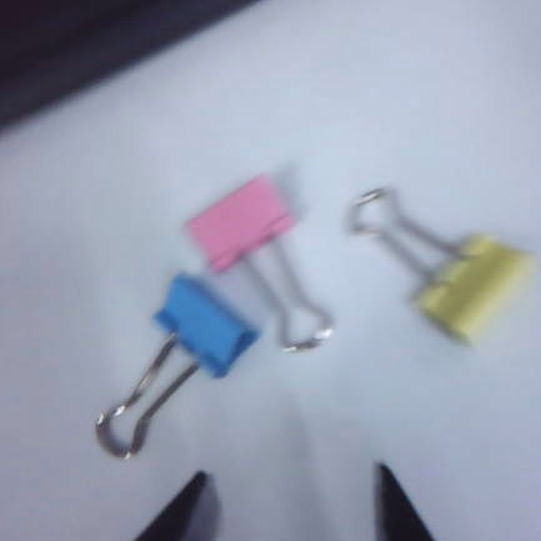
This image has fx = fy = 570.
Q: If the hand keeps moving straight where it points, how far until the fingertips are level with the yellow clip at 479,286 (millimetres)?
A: Around 57 millimetres.
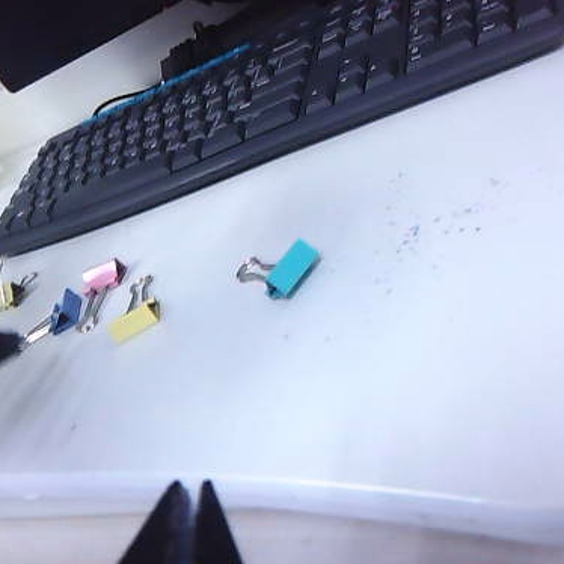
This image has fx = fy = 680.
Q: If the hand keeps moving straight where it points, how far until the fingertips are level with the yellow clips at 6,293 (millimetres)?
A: Around 305 millimetres.
